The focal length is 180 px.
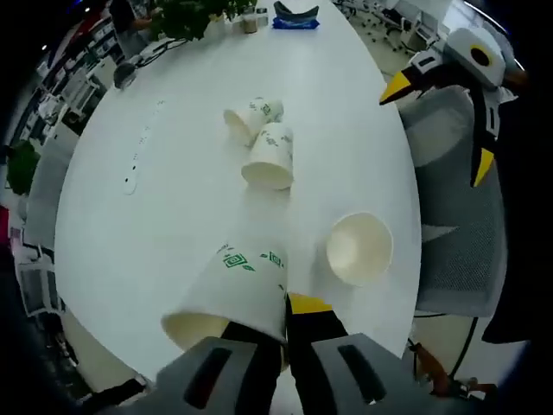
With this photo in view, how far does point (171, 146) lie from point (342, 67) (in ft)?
1.52

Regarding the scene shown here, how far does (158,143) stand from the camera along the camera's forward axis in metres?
0.32

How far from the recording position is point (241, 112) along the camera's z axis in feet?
0.79

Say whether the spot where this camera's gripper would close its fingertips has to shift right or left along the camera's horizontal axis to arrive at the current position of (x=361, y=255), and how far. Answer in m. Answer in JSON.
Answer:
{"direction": "right", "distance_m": 0.082}

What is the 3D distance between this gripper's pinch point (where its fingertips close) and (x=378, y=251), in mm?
108

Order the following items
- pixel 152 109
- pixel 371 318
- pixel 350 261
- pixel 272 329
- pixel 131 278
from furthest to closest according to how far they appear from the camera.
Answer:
1. pixel 152 109
2. pixel 131 278
3. pixel 371 318
4. pixel 350 261
5. pixel 272 329

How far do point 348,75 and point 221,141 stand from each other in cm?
35.1

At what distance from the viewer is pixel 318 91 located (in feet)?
1.10

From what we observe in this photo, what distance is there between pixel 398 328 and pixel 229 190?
38.4cm

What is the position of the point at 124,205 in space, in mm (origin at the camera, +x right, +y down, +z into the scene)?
(-337, -4, 288)

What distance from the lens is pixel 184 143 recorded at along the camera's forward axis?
31.3 cm

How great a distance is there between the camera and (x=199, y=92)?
0.35 metres

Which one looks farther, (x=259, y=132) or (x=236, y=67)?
(x=236, y=67)

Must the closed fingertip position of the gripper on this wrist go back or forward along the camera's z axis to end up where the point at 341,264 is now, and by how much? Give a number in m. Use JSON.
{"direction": "forward", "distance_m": 0.034}

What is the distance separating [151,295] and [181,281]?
83 mm

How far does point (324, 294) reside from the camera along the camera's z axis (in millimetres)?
244

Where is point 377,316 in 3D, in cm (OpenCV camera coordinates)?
(15.7, 17.8, 23.0)

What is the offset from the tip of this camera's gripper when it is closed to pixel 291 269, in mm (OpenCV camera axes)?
(18, 40, 130)

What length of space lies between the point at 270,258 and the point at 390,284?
24.8 cm

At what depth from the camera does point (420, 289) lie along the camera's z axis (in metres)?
0.24

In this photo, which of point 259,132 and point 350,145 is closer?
point 259,132

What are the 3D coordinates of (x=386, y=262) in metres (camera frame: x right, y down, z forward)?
(0.107, 0.056, 0.157)

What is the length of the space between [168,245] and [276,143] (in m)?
0.24

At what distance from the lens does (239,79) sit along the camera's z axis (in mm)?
354

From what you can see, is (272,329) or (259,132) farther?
(259,132)

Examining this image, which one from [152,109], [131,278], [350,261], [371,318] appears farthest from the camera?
[152,109]

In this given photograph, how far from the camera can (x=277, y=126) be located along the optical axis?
0.25 metres
